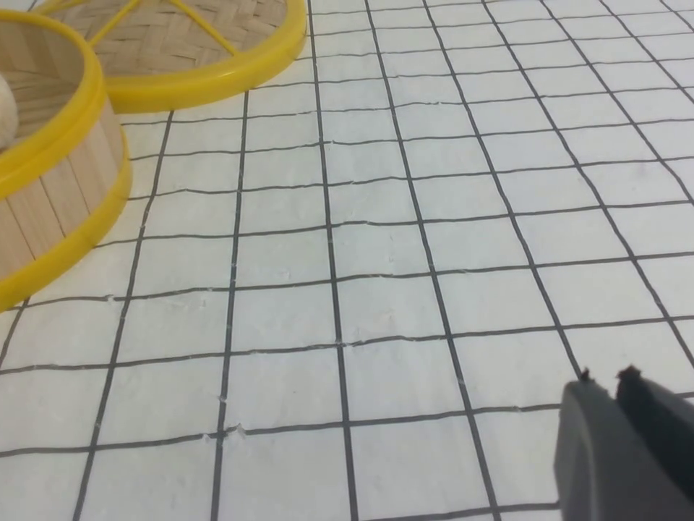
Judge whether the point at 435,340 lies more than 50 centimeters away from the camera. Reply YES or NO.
NO
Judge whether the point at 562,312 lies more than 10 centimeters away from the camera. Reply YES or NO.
YES
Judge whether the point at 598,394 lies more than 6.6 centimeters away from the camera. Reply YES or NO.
YES
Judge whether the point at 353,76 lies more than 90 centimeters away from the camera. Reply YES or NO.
NO
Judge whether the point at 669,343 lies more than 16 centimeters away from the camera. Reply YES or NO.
YES
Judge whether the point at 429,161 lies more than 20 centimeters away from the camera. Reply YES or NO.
YES
